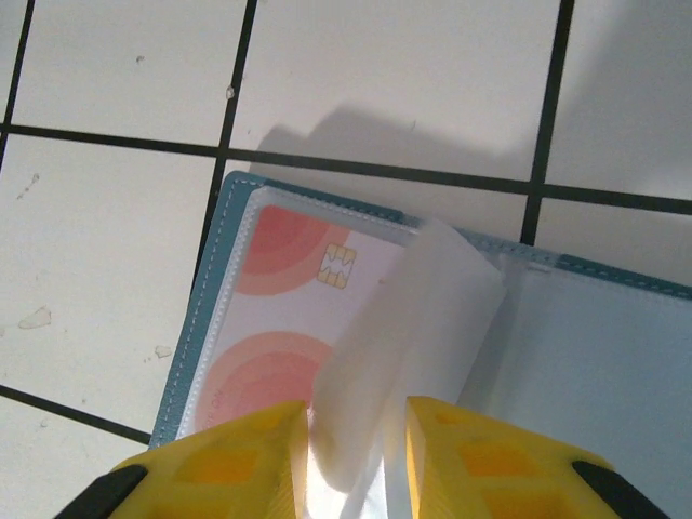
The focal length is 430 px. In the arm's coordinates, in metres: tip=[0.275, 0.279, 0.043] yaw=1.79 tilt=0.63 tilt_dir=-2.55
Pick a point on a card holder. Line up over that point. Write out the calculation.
Card holder: pixel (606, 357)
Spot straight below the gripper: (374, 403)
Offset right in the image ≈ 0.060 m
Offset up in the image ≈ 0.011 m
Image right, in the arm's axes = (cos(yaw), sin(yaw)) = (cos(1.79), sin(1.79)) = (-0.217, 0.976)
Image up, in the arm's axes = (-sin(yaw), cos(yaw)) = (-0.976, -0.217)
Move = offset right × image right + offset up × image up = 0.060 × (-0.217, 0.976) + 0.011 × (-0.976, -0.217) = (-0.024, 0.056) m
New position = tip + move = (0.275, 0.279) + (-0.024, 0.056) = (0.251, 0.335) m
Distance to move = √((-0.024)² + 0.056²) = 0.061 m
Lined up before moving (within 0.02 m)? 0.061 ≥ 0.02, so no
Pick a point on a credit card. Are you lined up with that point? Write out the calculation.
Credit card: pixel (281, 314)
Spot straight below the gripper: (374, 403)
Offset right in the image ≈ -0.028 m
Offset up in the image ≈ 0.024 m
Image right, in the arm's axes = (cos(yaw), sin(yaw)) = (cos(1.79), sin(1.79)) = (-0.217, 0.976)
Image up, in the arm's axes = (-sin(yaw), cos(yaw)) = (-0.976, -0.217)
Move = offset right × image right + offset up × image up = -0.028 × (-0.217, 0.976) + 0.024 × (-0.976, -0.217) = (-0.017, -0.033) m
New position = tip + move = (0.275, 0.279) + (-0.017, -0.033) = (0.258, 0.246) m
Distance to move = √((-0.017)² + (-0.033)²) = 0.037 m
Lined up (within 0.02 m)? 0.037 ≥ 0.02, so no
